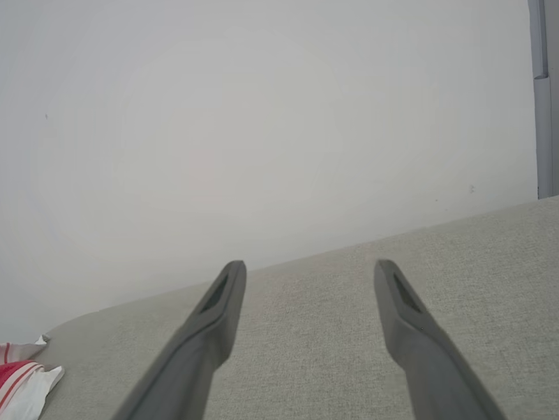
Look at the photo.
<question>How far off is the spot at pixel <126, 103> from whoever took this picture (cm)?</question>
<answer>about 52.7cm</answer>
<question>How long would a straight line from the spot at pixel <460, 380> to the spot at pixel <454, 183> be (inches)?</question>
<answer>about 19.8in</answer>
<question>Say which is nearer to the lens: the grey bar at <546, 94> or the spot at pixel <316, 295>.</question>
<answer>the spot at pixel <316, 295></answer>
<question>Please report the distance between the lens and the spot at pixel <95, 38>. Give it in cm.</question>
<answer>about 48.7cm</answer>
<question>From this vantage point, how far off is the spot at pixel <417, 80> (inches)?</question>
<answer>about 17.1in</answer>
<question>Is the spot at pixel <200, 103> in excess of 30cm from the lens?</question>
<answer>yes</answer>
